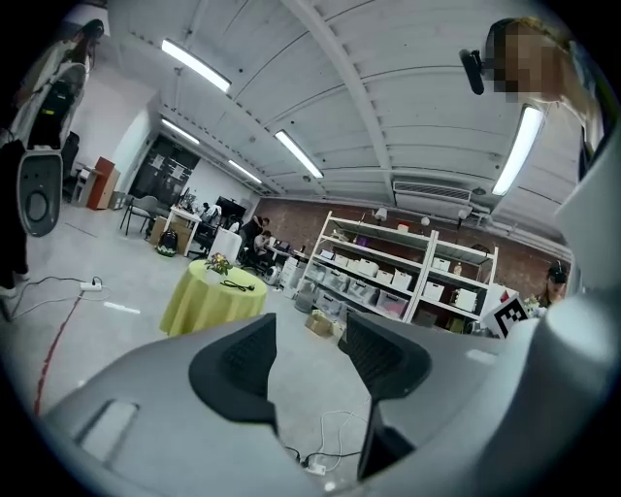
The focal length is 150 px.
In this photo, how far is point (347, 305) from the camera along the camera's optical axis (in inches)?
87.10

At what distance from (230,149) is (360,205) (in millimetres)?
4020

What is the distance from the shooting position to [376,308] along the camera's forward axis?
2.019 metres

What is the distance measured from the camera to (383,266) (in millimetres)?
2585

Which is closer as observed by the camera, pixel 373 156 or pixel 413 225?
pixel 373 156

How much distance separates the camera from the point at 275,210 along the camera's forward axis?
5388 millimetres

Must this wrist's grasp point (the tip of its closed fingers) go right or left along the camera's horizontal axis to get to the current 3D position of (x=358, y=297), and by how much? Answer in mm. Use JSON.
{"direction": "right", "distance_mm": 727}

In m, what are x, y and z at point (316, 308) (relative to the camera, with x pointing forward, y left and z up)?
(2.504, -0.087, -1.116)

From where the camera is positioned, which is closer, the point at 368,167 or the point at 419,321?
the point at 419,321

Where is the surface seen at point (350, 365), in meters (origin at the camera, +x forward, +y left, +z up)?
(1.322, -0.427, -1.317)

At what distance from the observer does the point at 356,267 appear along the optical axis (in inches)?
94.38

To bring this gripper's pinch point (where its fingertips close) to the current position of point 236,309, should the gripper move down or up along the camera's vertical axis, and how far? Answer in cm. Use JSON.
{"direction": "down", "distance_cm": 24.8}

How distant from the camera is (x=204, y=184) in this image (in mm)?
4226

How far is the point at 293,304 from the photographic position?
103.41 inches

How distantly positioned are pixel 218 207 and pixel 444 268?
515.4 cm

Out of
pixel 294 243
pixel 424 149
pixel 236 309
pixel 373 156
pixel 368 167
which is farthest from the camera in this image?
pixel 294 243

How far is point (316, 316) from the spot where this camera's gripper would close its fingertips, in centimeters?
226.8

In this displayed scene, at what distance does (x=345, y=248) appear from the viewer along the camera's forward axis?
3.072 metres

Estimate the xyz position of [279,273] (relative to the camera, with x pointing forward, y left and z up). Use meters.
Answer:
(3.292, 0.736, -0.627)

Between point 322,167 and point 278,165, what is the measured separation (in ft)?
4.553

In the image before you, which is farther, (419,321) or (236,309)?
(419,321)

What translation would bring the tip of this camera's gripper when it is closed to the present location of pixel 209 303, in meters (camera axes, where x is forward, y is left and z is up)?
(0.452, 0.475, -0.208)

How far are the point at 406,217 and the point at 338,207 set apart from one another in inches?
67.15

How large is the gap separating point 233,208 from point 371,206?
480.3cm

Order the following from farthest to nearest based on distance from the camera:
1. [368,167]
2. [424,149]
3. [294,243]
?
[294,243] → [368,167] → [424,149]

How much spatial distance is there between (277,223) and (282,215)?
0.371 metres

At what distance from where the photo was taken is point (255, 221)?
133.61 inches
